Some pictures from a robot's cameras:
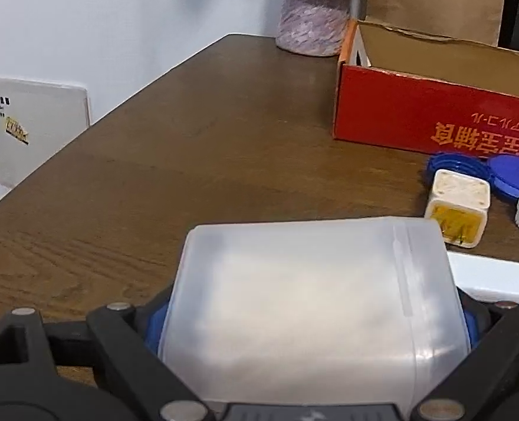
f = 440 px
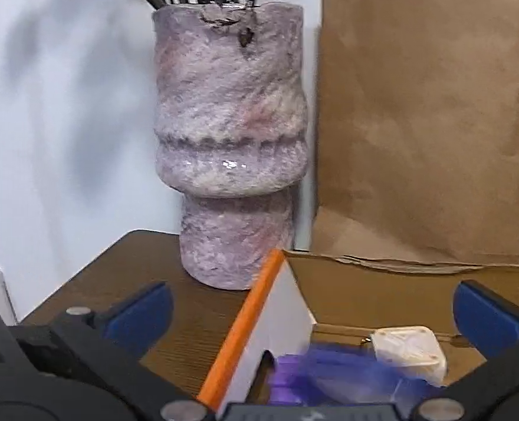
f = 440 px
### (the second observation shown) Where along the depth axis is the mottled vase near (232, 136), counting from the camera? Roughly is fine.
Approximately 0.32 m

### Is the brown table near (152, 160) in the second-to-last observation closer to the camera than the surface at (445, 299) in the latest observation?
No

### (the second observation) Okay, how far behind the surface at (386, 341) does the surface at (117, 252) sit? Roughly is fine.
Approximately 0.19 m

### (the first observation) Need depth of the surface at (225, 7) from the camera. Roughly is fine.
Approximately 0.72 m

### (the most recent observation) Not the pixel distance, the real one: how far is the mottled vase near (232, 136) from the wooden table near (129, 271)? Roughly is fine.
Approximately 0.19 m

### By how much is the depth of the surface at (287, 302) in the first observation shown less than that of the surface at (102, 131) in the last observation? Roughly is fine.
0.40 m

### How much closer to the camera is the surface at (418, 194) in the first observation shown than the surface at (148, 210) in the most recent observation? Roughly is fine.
0.21 m

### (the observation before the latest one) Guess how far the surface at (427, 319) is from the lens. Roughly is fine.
Approximately 0.10 m

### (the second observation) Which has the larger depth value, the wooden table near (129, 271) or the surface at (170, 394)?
The wooden table near (129, 271)

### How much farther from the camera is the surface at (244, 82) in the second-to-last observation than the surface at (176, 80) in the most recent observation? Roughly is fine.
0.19 m

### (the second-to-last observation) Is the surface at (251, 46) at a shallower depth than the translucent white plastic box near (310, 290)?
No

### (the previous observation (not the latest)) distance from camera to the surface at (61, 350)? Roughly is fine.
Approximately 0.09 m

